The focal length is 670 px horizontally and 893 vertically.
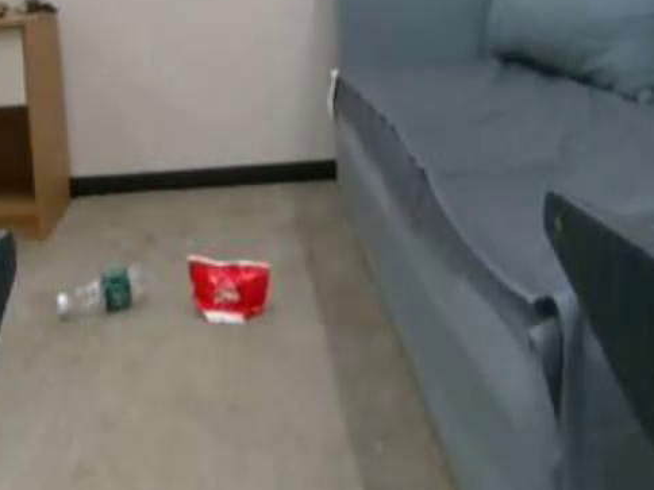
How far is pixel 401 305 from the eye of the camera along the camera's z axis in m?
1.07

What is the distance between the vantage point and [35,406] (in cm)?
104.3

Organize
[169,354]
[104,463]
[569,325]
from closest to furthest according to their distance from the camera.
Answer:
1. [569,325]
2. [104,463]
3. [169,354]

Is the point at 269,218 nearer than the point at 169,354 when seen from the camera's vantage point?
No

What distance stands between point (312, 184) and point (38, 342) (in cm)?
98.5

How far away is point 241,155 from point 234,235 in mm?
383

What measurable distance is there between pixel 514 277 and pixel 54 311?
1004 mm

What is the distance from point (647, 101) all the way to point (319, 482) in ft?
2.43

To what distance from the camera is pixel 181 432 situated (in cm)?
99.9

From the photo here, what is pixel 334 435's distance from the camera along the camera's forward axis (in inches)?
39.54

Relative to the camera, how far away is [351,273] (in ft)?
4.91

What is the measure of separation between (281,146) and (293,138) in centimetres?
4.1

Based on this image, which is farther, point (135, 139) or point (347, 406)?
point (135, 139)

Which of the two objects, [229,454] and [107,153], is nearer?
[229,454]

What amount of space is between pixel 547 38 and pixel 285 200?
0.78m

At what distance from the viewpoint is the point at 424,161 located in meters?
0.92

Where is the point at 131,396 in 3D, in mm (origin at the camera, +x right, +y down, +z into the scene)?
(-322, 186, 1078)

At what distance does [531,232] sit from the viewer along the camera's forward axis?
0.69 m

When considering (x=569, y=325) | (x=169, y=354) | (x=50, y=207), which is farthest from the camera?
(x=50, y=207)

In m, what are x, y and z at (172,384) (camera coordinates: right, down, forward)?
(-0.262, 0.174, 1.111)

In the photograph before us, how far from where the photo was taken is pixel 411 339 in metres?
1.01

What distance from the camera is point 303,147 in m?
2.04

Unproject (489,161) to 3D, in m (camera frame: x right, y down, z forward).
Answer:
(0.207, -0.084, 0.902)
